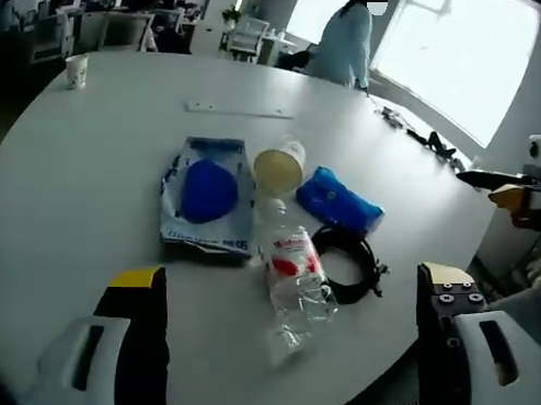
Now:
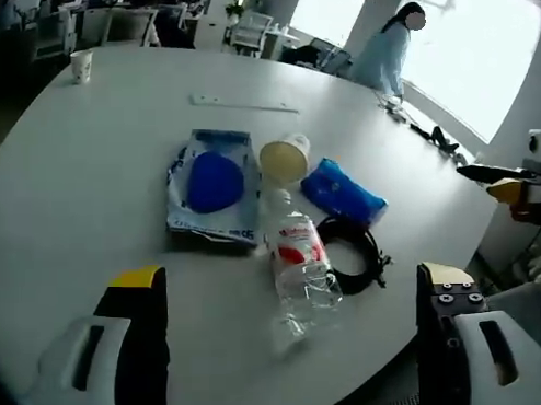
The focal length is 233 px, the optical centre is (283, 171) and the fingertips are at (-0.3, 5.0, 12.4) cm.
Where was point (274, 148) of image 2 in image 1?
[269, 156]
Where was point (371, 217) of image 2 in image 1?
[368, 225]
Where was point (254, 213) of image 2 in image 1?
[248, 224]
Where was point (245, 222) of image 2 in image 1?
[239, 233]
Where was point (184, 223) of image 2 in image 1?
[178, 234]
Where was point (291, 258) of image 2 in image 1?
[285, 270]
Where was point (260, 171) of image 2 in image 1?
[254, 180]
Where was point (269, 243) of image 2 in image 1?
[264, 254]
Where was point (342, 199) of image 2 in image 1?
[338, 208]
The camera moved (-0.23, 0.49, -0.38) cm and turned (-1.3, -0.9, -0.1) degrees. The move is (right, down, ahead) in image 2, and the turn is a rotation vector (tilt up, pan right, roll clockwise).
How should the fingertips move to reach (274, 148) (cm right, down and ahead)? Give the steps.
In image 1: (269, 156)
Lens distortion: small
With the camera's turn undone = (269, 156) rotated by (1.3, 0.9, 0.1) degrees = (273, 151)
Disparity in y = 151 - 148 = 3 px, too small to triangulate
Depth by eye ≈ 34.9 cm
Right of the camera = (x - centre x) * depth / focal length = (274 - 283) * 34.9 / 233 = -1.3 cm
Down from the camera = (y - centre y) * depth / focal length = (148 - 171) * 34.9 / 233 = -3.4 cm
Offset = (right, down, depth) - fingertips = (-1.3, -3.4, 34.9) - (-0.3, 5.0, 12.4) = (-1.0, -8.4, 22.5) cm
Would the fingertips close on that exact spot? no
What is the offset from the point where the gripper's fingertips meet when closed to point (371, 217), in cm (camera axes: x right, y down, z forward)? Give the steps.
In image 1: (368, 225)
Lens distortion: small
With the camera's turn undone = (368, 225) rotated by (1.3, 0.9, 0.1) degrees = (372, 220)
Disparity in y = 220 - 217 = 3 px, too small to triangulate
Depth by eye ≈ 34.3 cm
Right of the camera ≈ 13.9 cm
Down from the camera ≈ 7.1 cm
Offset = (right, down, depth) - fingertips = (13.9, 7.1, 34.3) - (-0.3, 5.0, 12.4) = (14.2, 2.1, 21.9) cm
Would the fingertips close on that exact spot? no
